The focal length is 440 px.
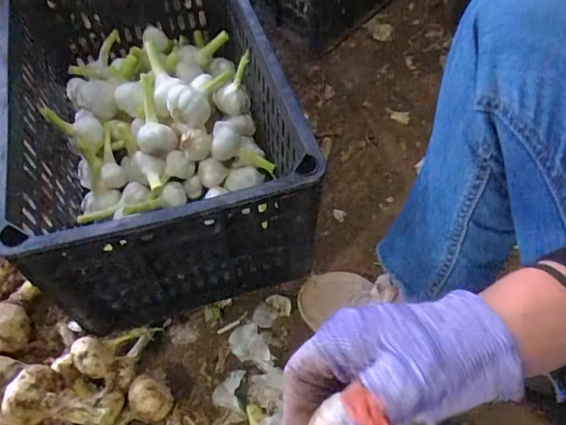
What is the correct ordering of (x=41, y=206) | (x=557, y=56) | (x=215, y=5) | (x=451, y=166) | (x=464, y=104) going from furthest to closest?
1. (x=215, y=5)
2. (x=41, y=206)
3. (x=451, y=166)
4. (x=464, y=104)
5. (x=557, y=56)

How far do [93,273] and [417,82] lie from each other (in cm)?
64.4

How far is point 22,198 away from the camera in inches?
16.93

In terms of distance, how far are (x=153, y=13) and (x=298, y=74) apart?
26.0 cm

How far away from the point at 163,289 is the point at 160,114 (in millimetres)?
241

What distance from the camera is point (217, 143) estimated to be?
578 millimetres

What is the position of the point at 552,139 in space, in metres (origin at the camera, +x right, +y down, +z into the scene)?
(0.182, -0.049, 0.299)

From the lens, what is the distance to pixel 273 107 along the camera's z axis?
20.33 inches

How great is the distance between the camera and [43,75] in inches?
24.51

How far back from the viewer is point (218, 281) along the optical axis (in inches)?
21.83

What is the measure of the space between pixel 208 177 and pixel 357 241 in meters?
0.243

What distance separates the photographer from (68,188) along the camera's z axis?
578mm

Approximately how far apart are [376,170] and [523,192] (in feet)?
1.311

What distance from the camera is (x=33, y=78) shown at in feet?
1.879

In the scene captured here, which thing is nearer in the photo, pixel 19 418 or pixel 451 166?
pixel 451 166

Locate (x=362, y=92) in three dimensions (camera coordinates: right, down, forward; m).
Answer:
(0.141, -0.212, 0.781)

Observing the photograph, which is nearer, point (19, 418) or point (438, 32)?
point (19, 418)

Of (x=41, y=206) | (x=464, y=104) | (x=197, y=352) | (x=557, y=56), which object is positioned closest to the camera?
(x=557, y=56)

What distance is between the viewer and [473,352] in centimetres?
20.9

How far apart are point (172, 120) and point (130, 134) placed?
0.059 metres

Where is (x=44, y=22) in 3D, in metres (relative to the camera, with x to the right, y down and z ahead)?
(-0.336, -0.268, 0.626)

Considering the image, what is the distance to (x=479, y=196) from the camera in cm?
37.0

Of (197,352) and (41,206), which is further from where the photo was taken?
(197,352)
